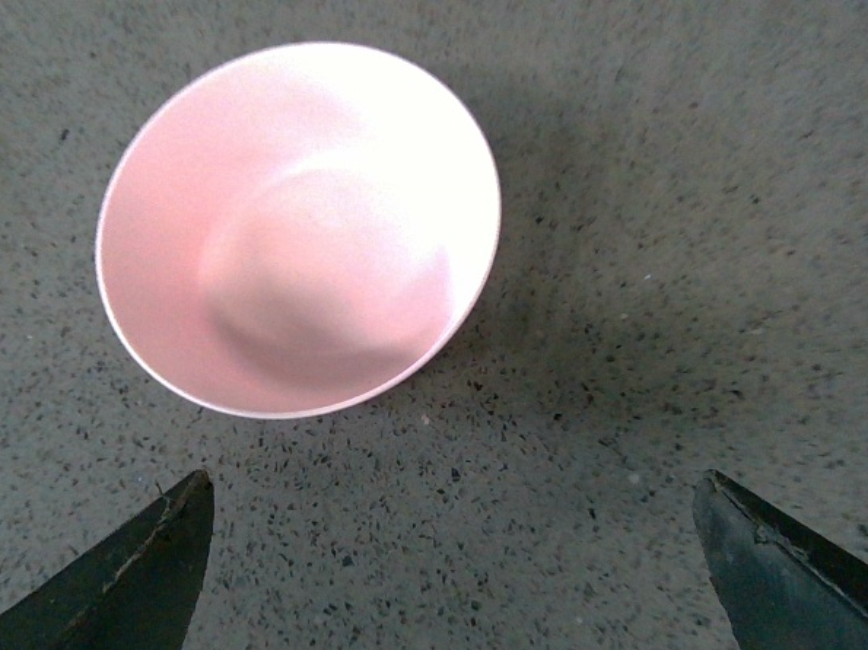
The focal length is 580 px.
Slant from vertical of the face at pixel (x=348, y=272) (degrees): 85°
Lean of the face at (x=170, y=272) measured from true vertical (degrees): 23°
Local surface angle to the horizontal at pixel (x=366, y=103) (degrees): 77°
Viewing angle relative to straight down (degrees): 20°
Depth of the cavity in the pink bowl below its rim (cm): 4.2 cm
